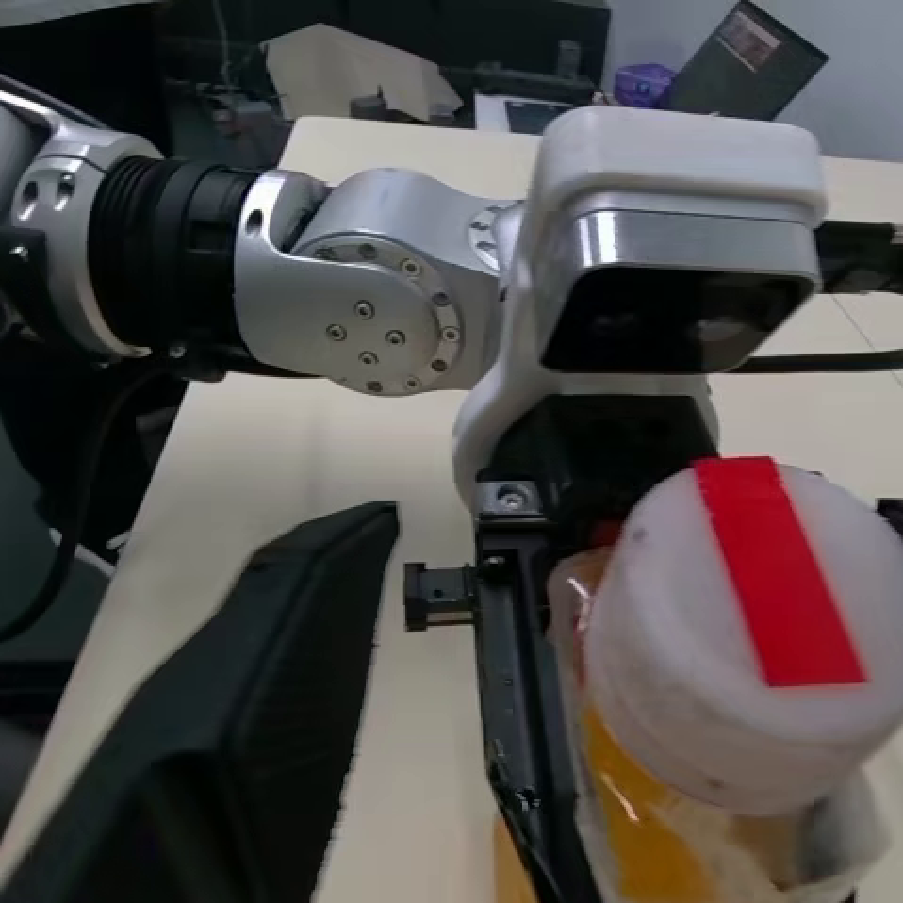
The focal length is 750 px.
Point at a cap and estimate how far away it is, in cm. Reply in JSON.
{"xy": [753, 634], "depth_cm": 7.4}
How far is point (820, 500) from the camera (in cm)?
8.5
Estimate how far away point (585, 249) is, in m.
0.11
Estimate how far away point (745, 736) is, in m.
0.07
